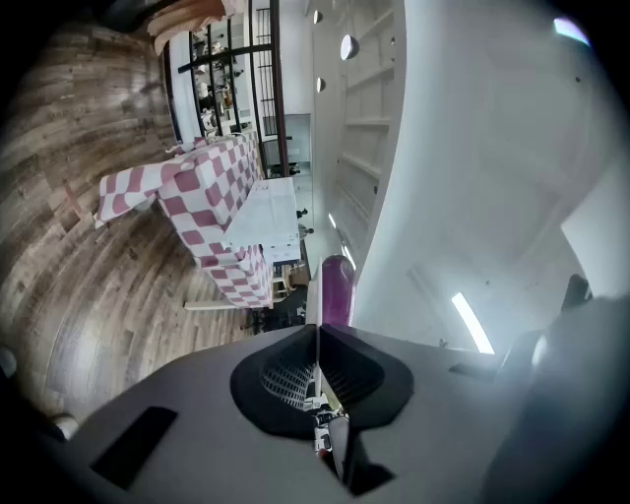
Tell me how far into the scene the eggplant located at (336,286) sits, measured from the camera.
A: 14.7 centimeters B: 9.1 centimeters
A: 14.7 centimeters
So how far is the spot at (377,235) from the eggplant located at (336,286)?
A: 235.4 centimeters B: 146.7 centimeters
A: 235.4 centimeters
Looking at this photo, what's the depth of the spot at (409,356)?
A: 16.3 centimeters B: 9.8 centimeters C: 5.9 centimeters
C: 5.9 centimeters
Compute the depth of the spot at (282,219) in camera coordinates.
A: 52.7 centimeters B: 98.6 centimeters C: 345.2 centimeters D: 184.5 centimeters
A: 52.7 centimeters
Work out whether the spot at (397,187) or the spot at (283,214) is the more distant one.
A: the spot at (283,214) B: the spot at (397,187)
B: the spot at (397,187)
